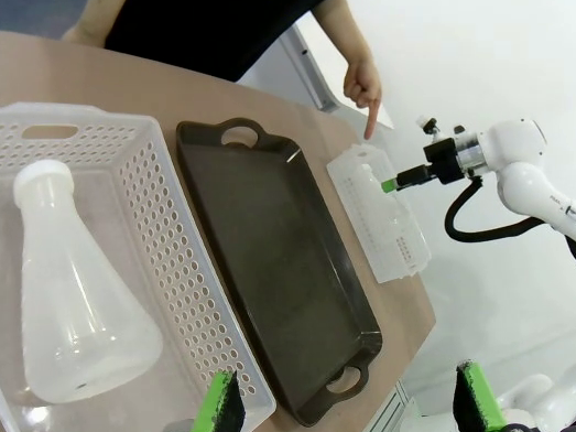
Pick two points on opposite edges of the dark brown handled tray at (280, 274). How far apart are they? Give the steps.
Actual size: about 39.7 cm
Edge pixels: (221, 124), (343, 400)
Size in pixels = sqrt((343 - 221)^2 + (400 - 124)^2) = 302 px
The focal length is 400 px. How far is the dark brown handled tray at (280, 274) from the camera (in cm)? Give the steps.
Distance = focal length * actual size / size in pixels = 400 * 39.7 / 302 = 52.6 cm
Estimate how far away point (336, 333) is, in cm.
59.3
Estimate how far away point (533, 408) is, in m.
0.75
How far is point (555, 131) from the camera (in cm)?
132.9
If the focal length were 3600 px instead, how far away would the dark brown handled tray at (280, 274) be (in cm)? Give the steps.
Distance = focal length * actual size / size in pixels = 3600 * 39.7 / 302 = 473.2 cm
